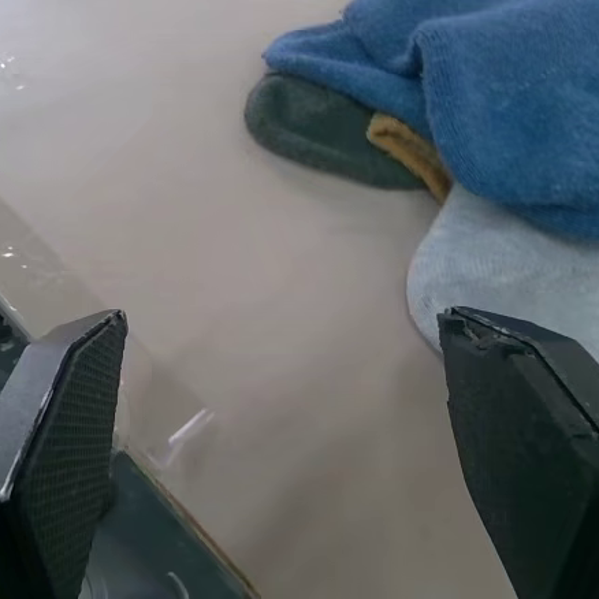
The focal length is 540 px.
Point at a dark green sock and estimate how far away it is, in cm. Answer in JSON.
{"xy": [304, 121], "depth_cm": 19.0}
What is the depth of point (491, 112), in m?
0.142
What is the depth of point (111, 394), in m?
0.095
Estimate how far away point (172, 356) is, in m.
0.145
